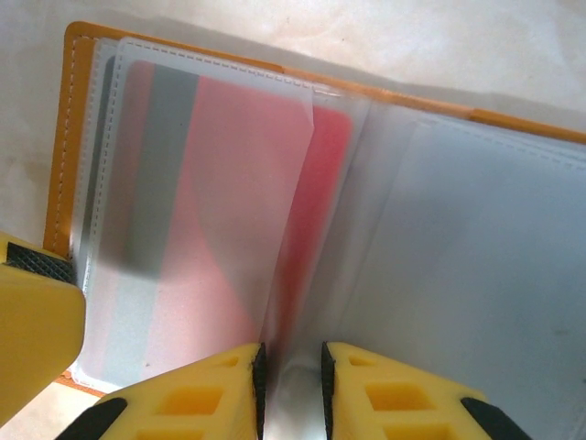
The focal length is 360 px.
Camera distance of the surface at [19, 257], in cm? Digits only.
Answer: 9.1
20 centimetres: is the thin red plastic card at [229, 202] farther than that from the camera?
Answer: Nope.
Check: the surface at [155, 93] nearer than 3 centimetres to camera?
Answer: Nope.
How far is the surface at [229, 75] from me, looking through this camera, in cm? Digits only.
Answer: 8.0
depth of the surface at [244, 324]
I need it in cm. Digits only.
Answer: 8.8
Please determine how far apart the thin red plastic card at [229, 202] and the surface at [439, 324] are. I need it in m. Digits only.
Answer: 0.055
